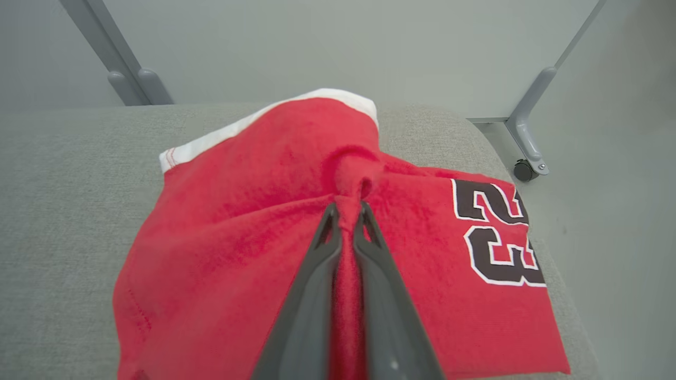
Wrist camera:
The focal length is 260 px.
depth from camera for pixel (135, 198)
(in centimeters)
The depth of pixel (135, 198) is 21.6 centimeters.
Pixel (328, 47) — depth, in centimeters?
The estimated depth of pixel (328, 47) from the camera is 55.0 centimeters.
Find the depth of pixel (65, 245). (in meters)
From the viewpoint of this photo, pixel (65, 245) is 0.189 meters away.
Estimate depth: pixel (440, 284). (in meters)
In camera coordinates, pixel (440, 284) has a depth of 0.168 meters.
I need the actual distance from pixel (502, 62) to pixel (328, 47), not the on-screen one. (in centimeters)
In the real scene, pixel (502, 62) and pixel (328, 47) are separated by 41.7 centimeters, point to point.
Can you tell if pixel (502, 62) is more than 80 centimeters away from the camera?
Nope.
